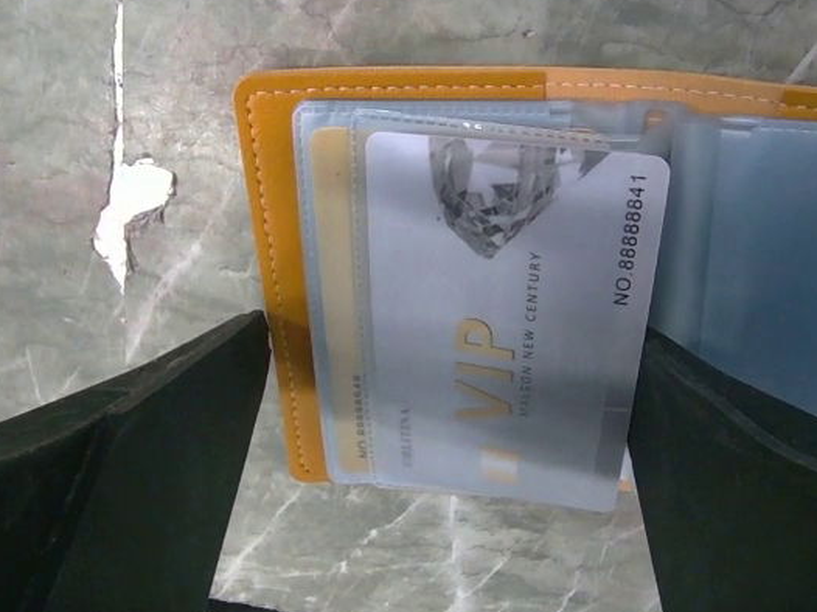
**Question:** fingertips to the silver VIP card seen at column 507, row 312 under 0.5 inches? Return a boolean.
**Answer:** False

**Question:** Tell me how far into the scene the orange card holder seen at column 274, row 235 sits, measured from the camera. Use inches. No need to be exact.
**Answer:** Roughly 5 inches.

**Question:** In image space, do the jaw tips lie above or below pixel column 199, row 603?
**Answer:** Above.

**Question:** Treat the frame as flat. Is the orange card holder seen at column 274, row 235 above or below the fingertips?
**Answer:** Above.

